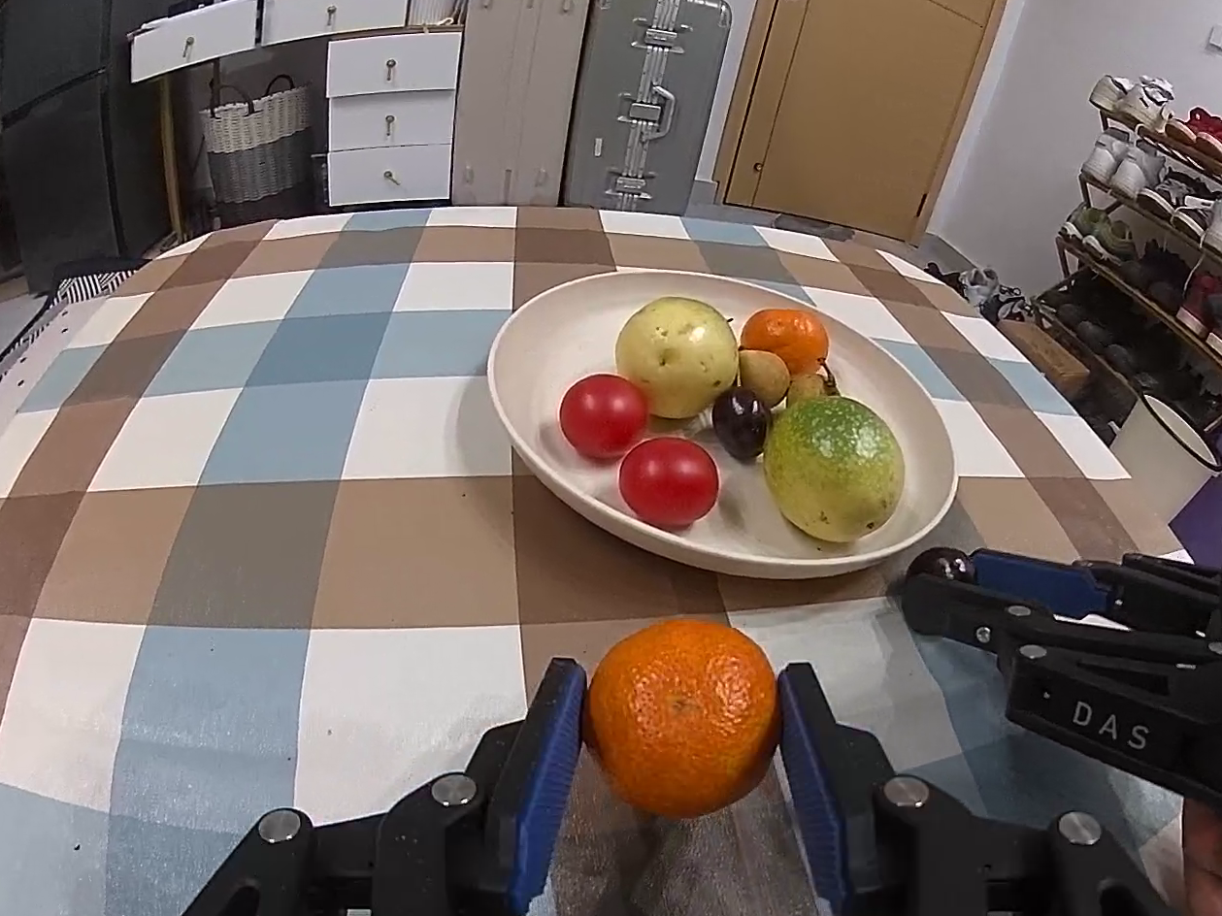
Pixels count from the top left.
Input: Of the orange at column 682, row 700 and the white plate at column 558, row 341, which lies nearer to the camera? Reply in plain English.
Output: Should be the orange.
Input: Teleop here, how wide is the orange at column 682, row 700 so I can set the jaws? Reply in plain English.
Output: Something like 0.036 metres.
